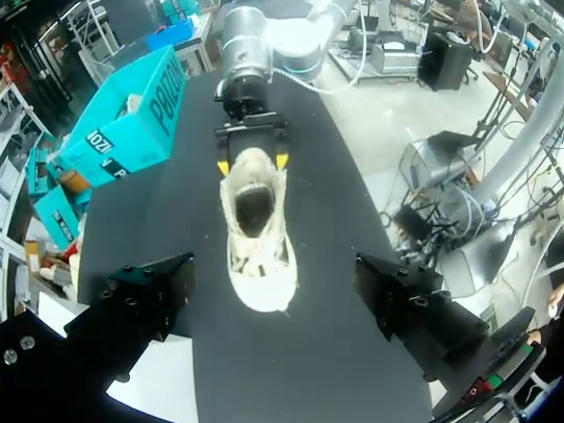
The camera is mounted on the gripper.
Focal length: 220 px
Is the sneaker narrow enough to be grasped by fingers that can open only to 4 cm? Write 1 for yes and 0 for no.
0

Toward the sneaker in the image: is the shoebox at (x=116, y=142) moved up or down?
down

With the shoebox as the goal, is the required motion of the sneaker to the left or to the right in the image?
left

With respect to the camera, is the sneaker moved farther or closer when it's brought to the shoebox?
farther

